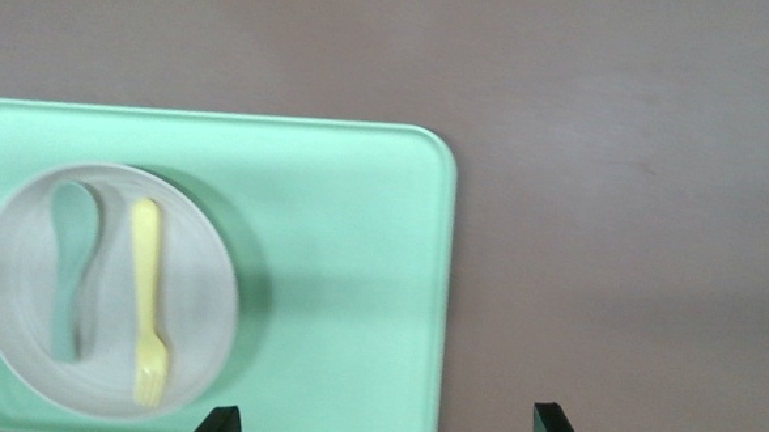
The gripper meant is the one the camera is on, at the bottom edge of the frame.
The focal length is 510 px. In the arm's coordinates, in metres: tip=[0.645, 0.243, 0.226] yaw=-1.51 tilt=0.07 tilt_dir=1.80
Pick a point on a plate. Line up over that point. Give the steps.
Plate: pixel (199, 296)
Where the gripper would land: (424, 272)
Error right in the picture ~ -0.175 m
Error up in the picture ~ -0.019 m
Picture right, in the arm's axes = (cos(yaw), sin(yaw)) = (cos(-1.51), sin(-1.51)) = (0.061, -0.998)
Picture up, in the arm's axes = (-sin(yaw), cos(yaw)) = (0.998, 0.061)
Move = error right * picture right + error up * picture up = -0.175 * (0.061, -0.998) + (-0.019) * (0.998, 0.061) = (-0.030, 0.173) m
Goal = tip + move = (0.645, 0.243) + (-0.030, 0.173) = (0.615, 0.416) m
Distance to move = sqrt((-0.030)**2 + 0.173**2) = 0.176 m
Lined up already (within 0.02 m)? 0.176 >= 0.02, so no
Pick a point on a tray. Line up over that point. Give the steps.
Tray: pixel (330, 211)
Where the gripper would land: (424, 272)
Error right in the picture ~ -0.070 m
Error up in the picture ~ 0.046 m
Picture right, in the arm's axes = (cos(yaw), sin(yaw)) = (cos(-1.51), sin(-1.51)) = (0.061, -0.998)
Picture up, in the arm's axes = (-sin(yaw), cos(yaw)) = (0.998, 0.061)
Move = error right * picture right + error up * picture up = -0.070 * (0.061, -0.998) + 0.046 * (0.998, 0.061) = (0.042, 0.073) m
Goal = tip + move = (0.645, 0.243) + (0.042, 0.073) = (0.687, 0.316) m
Distance to move = sqrt(0.042**2 + 0.073**2) = 0.084 m
Lined up already (within 0.02 m)? 0.084 >= 0.02, so no
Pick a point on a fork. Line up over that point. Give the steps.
Fork: pixel (147, 221)
Where the gripper would land: (424, 272)
Error right in the picture ~ -0.209 m
Error up in the picture ~ 0.040 m
Picture right, in the arm's axes = (cos(yaw), sin(yaw)) = (cos(-1.51), sin(-1.51)) = (0.061, -0.998)
Picture up, in the arm's axes = (-sin(yaw), cos(yaw)) = (0.998, 0.061)
Move = error right * picture right + error up * picture up = -0.209 * (0.061, -0.998) + 0.040 * (0.998, 0.061) = (0.027, 0.211) m
Goal = tip + move = (0.645, 0.243) + (0.027, 0.211) = (0.672, 0.454) m
Distance to move = sqrt(0.027**2 + 0.211**2) = 0.213 m
Lined up already (within 0.02 m)? 0.213 >= 0.02, so no
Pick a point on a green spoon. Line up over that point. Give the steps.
Green spoon: pixel (73, 204)
Where the gripper would land: (424, 272)
Error right in the picture ~ -0.258 m
Error up in the picture ~ 0.054 m
Picture right, in the arm's axes = (cos(yaw), sin(yaw)) = (cos(-1.51), sin(-1.51)) = (0.061, -0.998)
Picture up, in the arm's axes = (-sin(yaw), cos(yaw)) = (0.998, 0.061)
Move = error right * picture right + error up * picture up = -0.258 * (0.061, -0.998) + 0.054 * (0.998, 0.061) = (0.038, 0.261) m
Goal = tip + move = (0.645, 0.243) + (0.038, 0.261) = (0.683, 0.504) m
Distance to move = sqrt(0.038**2 + 0.261**2) = 0.264 m
Lined up already (within 0.02 m)? 0.264 >= 0.02, so no
